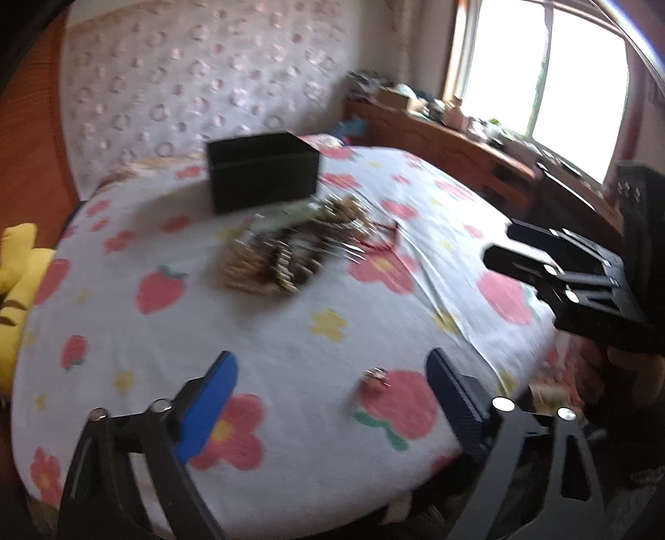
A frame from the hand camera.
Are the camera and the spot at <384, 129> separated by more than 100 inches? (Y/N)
N

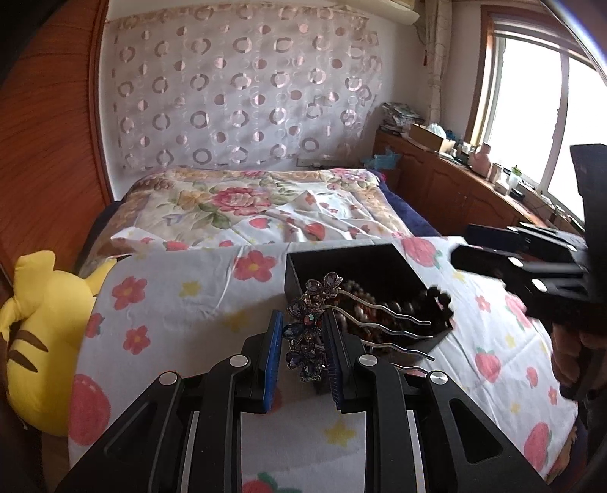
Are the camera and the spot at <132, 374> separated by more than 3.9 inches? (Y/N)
Y

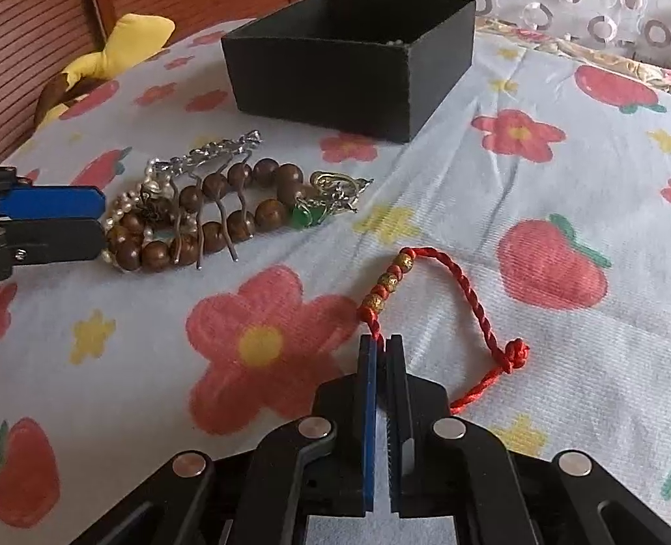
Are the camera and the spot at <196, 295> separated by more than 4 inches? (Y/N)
Y

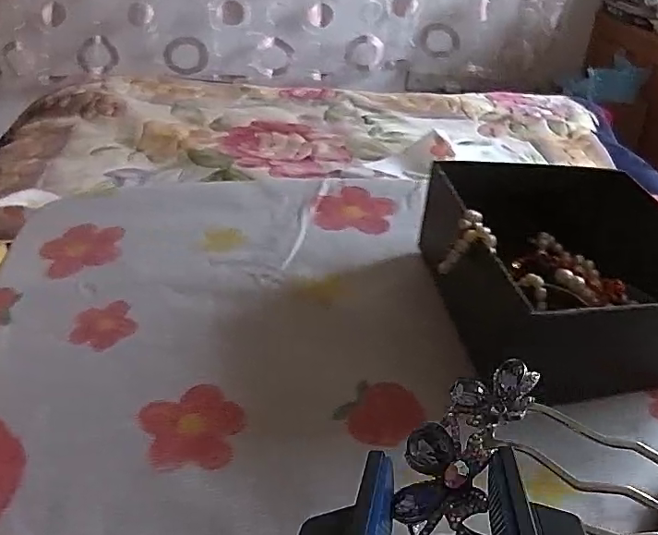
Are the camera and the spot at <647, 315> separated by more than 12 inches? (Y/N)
N

